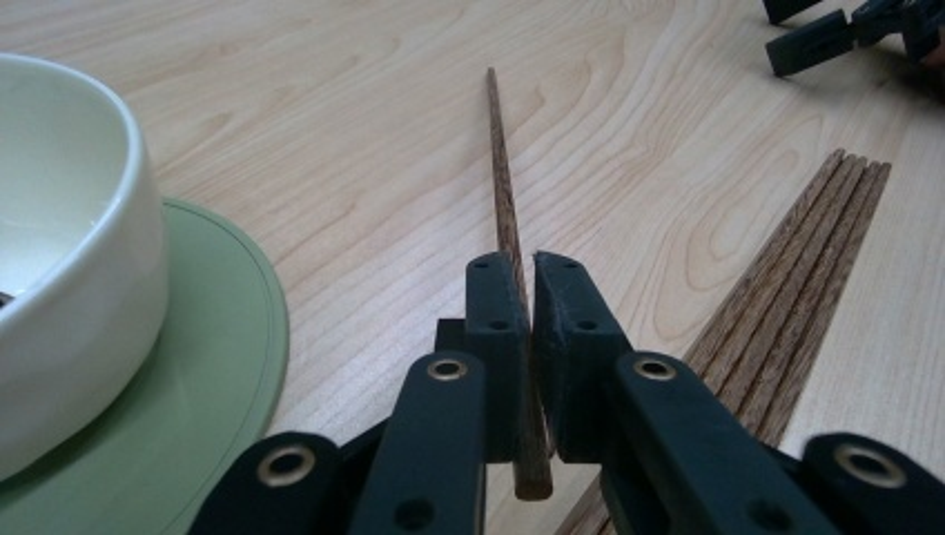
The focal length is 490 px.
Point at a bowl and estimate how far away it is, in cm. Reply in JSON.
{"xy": [83, 239], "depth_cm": 9.2}
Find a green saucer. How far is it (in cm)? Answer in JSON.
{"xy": [123, 482], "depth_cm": 12.7}
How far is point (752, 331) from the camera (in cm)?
17.6
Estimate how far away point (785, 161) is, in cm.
24.8
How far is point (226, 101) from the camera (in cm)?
24.6
